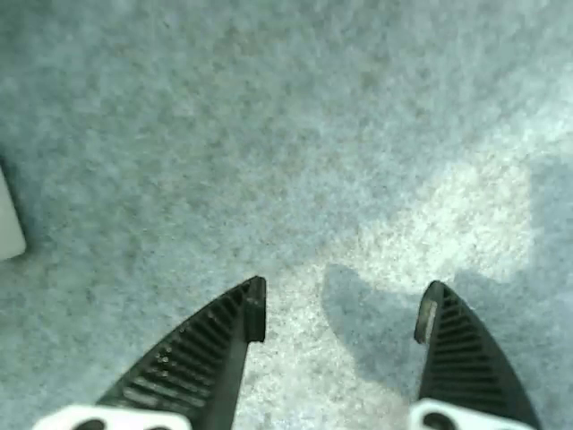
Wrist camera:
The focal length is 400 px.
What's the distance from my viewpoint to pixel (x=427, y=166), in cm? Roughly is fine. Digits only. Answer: 14
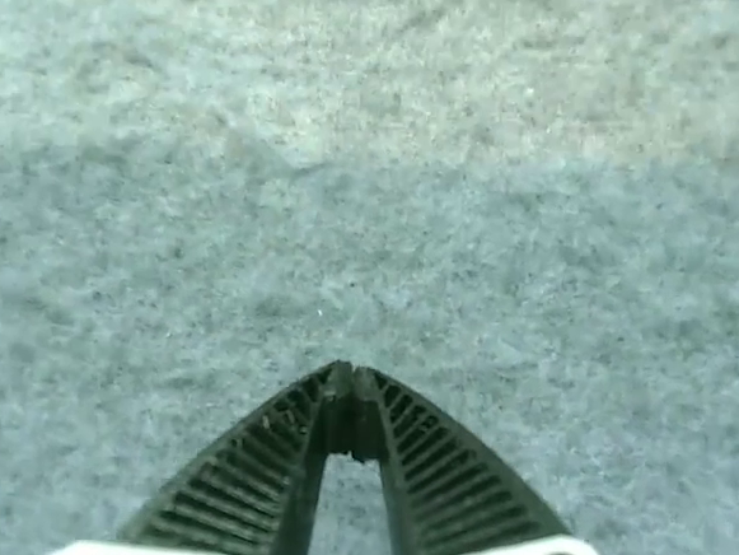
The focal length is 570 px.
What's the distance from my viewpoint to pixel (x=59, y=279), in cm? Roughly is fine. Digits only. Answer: 16
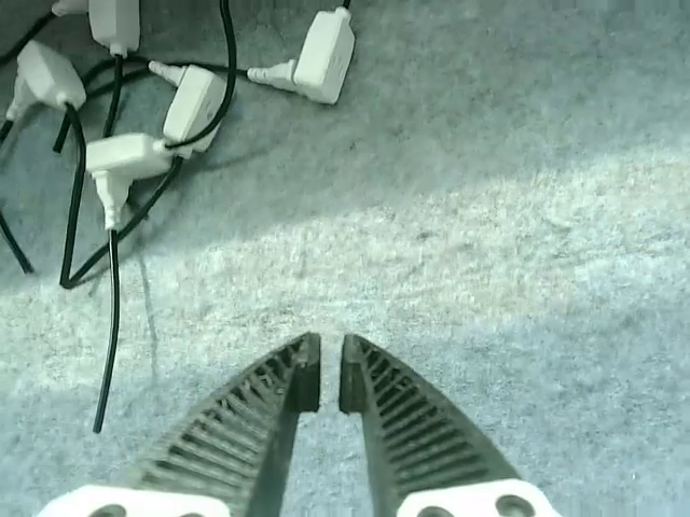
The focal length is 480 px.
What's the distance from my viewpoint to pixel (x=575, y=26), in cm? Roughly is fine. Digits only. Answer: 30
